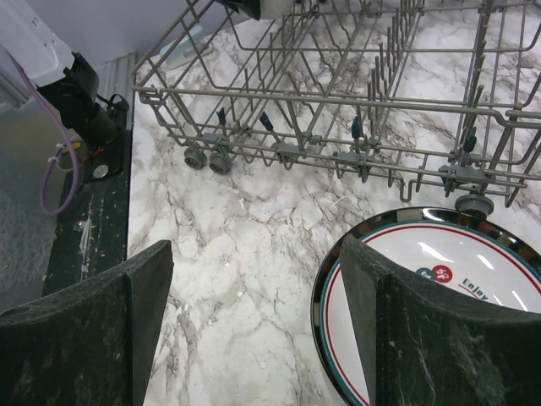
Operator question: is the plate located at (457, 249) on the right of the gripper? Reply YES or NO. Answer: YES.
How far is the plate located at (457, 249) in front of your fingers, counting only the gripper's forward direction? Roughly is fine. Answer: 9 cm.
